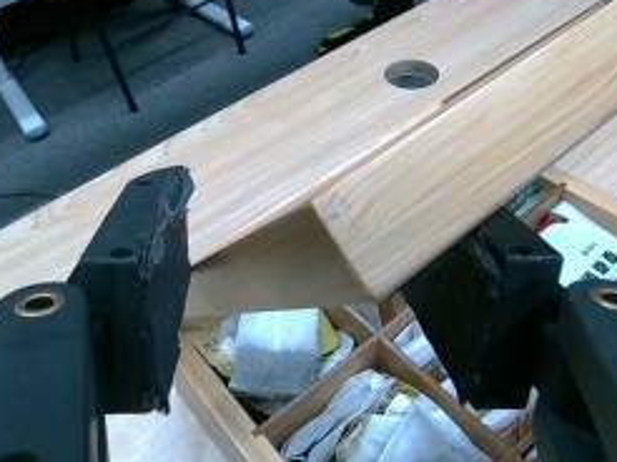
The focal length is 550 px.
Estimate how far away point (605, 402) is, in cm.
6.0
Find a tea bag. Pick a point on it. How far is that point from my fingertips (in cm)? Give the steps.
Where the fingertips would meet: at (309, 233), depth ≈ 11.2 cm
Tea bag: at (277, 345), depth ≈ 25.8 cm
Ahead = object depth − fingertip depth = 25.8 − 11.2 = 14.6 cm
Right of the fingertips ≈ -0.2 cm
Down from the fingertips ≈ 5.5 cm
Straight-line distance = √(ahead² + right² + down²) = √(14.6² + (-0.2)² + 5.5²) = 15.6 cm
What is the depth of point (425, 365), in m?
0.236
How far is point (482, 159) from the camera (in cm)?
7.5
